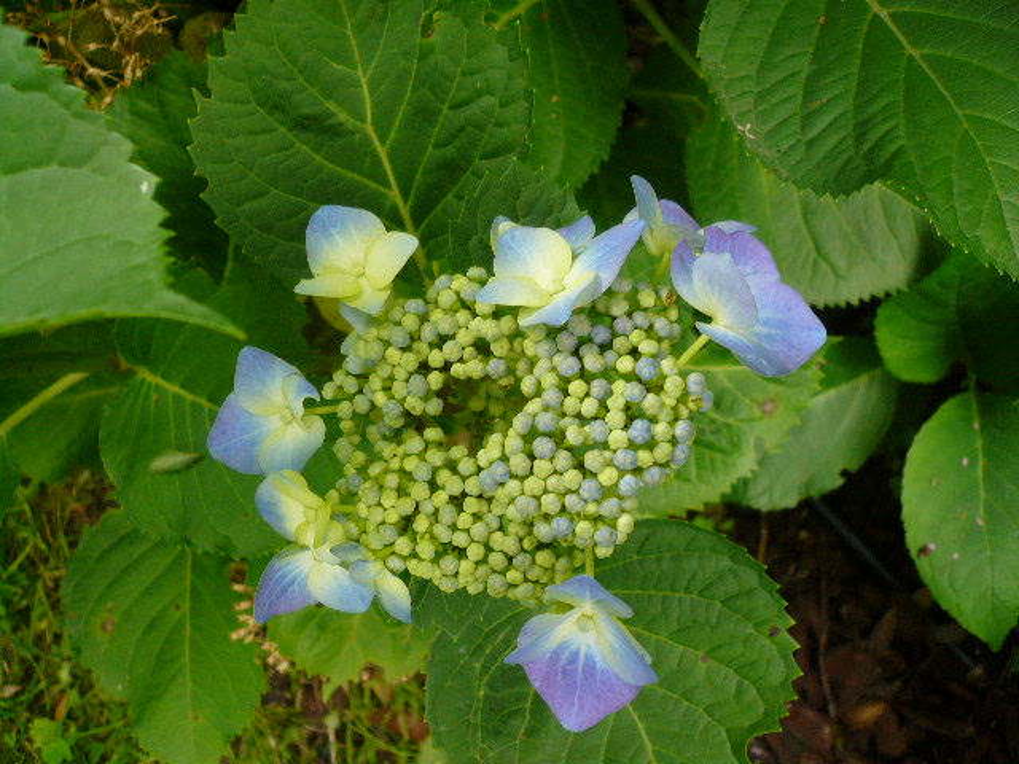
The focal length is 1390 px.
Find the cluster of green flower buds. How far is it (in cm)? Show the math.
Position in the image: (508, 433)
Edges: (336, 487), (699, 376)
Apparent size = √((699 − 336)² + (487 − 376)²) = 380 px
Physical size ≈ 8.0 cm
Distance = focal length × physical size / apparent size = 1390 × 8.0 / 380 = 29.3 cm
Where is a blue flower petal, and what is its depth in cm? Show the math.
Position in the image: (774, 333)
Edges: (720, 344), (820, 322)
Apparent size = √((820 − 720)² + (344 − 322)²) = 102 px
Physical size ≈ 2.1 cm
Distance = focal length × physical size / apparent size = 1390 × 2.1 / 102 = 28.6 cm
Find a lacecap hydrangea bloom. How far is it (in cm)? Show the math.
Position in the image: (500, 425)
Edges: (257, 592), (773, 268)
Apparent size = √((773 − 257)² + (592 − 268)²) = 609 px
Physical size ≈ 12.9 cm
Distance = focal length × physical size / apparent size = 1390 × 12.9 / 609 = 29.4 cm
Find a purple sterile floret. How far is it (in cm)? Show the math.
Position in the image: (747, 303)
Edges: (688, 242), (804, 362)
Apparent size = √((804 − 688)² + (362 − 242)²) = 167 px
Physical size ≈ 3.4 cm
Distance = focal length × physical size / apparent size = 1390 × 3.4 / 167 = 28.3 cm
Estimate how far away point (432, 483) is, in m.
0.300
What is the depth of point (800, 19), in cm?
34.6
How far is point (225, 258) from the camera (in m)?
0.406
